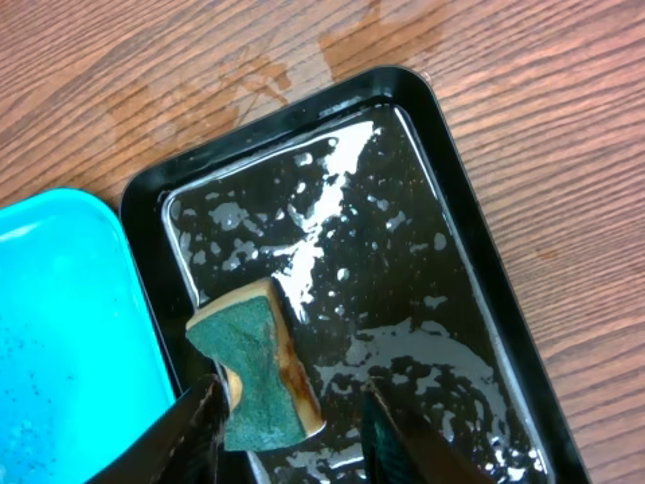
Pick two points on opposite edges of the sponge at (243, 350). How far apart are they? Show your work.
Real size ≈ 9.2 cm
Opposite edges: (223, 297), (279, 446)
Size in the image = √((279 - 223)² + (446 - 297)²) = 159 px
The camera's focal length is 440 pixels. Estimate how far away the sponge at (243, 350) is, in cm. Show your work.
Distance from the camera = focal length × real size / size in the image = 440 × 9.2 / 159 = 25.5 cm
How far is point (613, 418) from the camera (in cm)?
24.2
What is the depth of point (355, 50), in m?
0.268
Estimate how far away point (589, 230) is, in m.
0.244
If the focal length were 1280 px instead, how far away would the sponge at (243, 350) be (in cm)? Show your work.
Distance from the camera = focal length × real size / size in the image = 1280 × 9.2 / 159 = 74.1 cm
